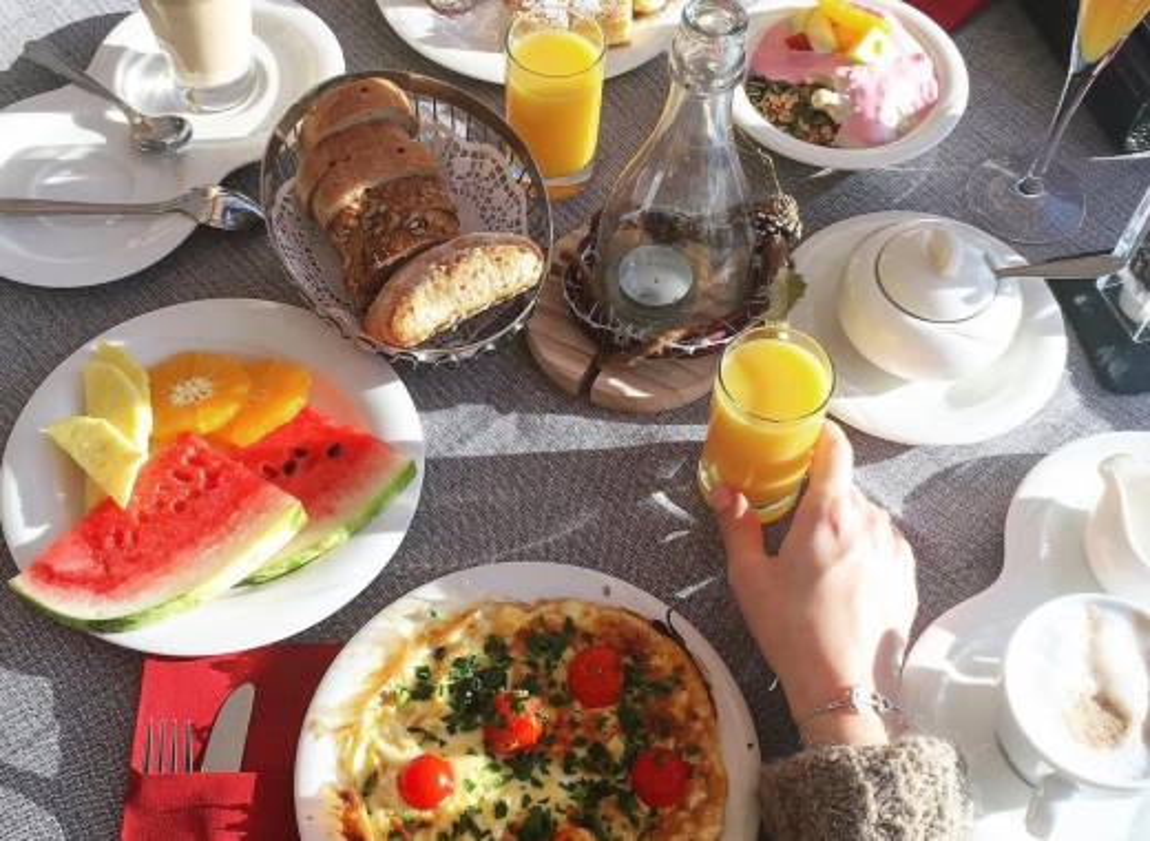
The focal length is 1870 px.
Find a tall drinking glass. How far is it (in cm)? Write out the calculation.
Position in the image: (766, 417)
Opposite edges: (759, 518), (783, 324)
Span in the image = sqrt((783 - 759)^2 + (518 - 324)^2) = 195 px
Real span ≈ 11.1 cm
Depth = focal length * real span / span in the image = 1870 * 11.1 / 195 = 106.4 cm
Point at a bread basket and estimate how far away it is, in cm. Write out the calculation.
Position in the image: (469, 182)
Opposite edges: (268, 233), (545, 191)
Span in the image = sqrt((545 - 268)^2 + (233 - 191)^2) = 280 px
Real span ≈ 17.3 cm
Depth = focal length * real span / span in the image = 1870 * 17.3 / 280 = 115.5 cm
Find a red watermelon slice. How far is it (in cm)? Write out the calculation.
Position in the image: (162, 543)
Opposite edges: (29, 600), (279, 490)
Span in the image = sqrt((279 - 29)^2 + (600 - 490)^2) = 273 px
Real span ≈ 15.0 cm
Depth = focal length * real span / span in the image = 1870 * 15.0 / 273 = 102.7 cm
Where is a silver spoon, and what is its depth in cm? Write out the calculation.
Position in the image: (138, 122)
Opposite edges: (25, 45), (182, 147)
Span in the image = sqrt((182 - 25)^2 + (147 - 45)^2) = 187 px
Real span ≈ 12.1 cm
Depth = focal length * real span / span in the image = 1870 * 12.1 / 187 = 121.0 cm
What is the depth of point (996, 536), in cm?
108.9
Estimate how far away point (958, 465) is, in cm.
111.8
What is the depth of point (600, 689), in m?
0.99
